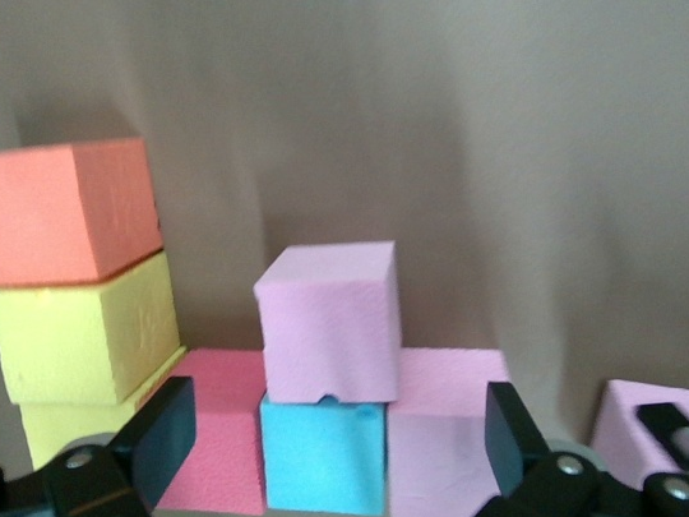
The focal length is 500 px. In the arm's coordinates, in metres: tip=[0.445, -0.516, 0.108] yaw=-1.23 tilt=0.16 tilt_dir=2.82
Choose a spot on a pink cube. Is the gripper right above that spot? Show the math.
Pink cube: at (327, 298)
Going straight down, the gripper lands at: (360, 338)
Error right in the picture ≈ -0.014 m
Error up in the picture ≈ 0.019 m
Picture right, in the arm's axes = (cos(yaw), sin(yaw)) = (cos(-1.23), sin(-1.23)) = (0.334, -0.942)
Picture up, in the arm's axes = (-sin(yaw), cos(yaw)) = (0.942, 0.334)
Move = error right · picture right + error up · picture up = -0.014 · (0.334, -0.942) + 0.019 · (0.942, 0.334) = (0.013, 0.020) m
Goal = tip + move = (0.445, -0.516) + (0.013, 0.020) = (0.458, -0.496) m
Length of the move = √(0.013² + 0.020²) = 0.024 m
Lined up (within 0.02 m)? 0.024 ≥ 0.02, so no
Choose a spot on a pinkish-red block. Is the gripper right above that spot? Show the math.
Pinkish-red block: at (64, 213)
Going straight down, the gripper lands at: (360, 338)
Error right in the picture ≈ -0.132 m
Error up in the picture ≈ 0.054 m
Picture right, in the arm's axes = (cos(yaw), sin(yaw)) = (cos(-1.23), sin(-1.23)) = (0.334, -0.942)
Picture up, in the arm's axes = (-sin(yaw), cos(yaw)) = (0.942, 0.334)
Move = error right · picture right + error up · picture up = -0.132 · (0.334, -0.942) + 0.054 · (0.942, 0.334) = (0.007, 0.142) m
Goal = tip + move = (0.445, -0.516) + (0.007, 0.142) = (0.452, -0.374) m
Length of the move = √(0.007² + 0.142²) = 0.142 m
Lined up (within 0.02 m)? 0.142 ≥ 0.02, so no
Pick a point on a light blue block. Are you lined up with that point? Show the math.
Light blue block: at (324, 447)
Going straight down, the gripper lands at: (360, 338)
Error right in the picture ≈ -0.019 m
Error up in the picture ≈ -0.056 m
Picture right, in the arm's axes = (cos(yaw), sin(yaw)) = (cos(-1.23), sin(-1.23)) = (0.334, -0.942)
Picture up, in the arm's axes = (-sin(yaw), cos(yaw)) = (0.942, 0.334)
Move = error right · picture right + error up · picture up = -0.019 · (0.334, -0.942) + (-0.056) · (0.942, 0.334) = (-0.059, -0.001) m
Goal = tip + move = (0.445, -0.516) + (-0.059, -0.001) = (0.386, -0.517) m
Length of the move = √((-0.059)² + (-0.001)²) = 0.059 m
Lined up (within 0.02 m)? 0.059 ≥ 0.02, so no
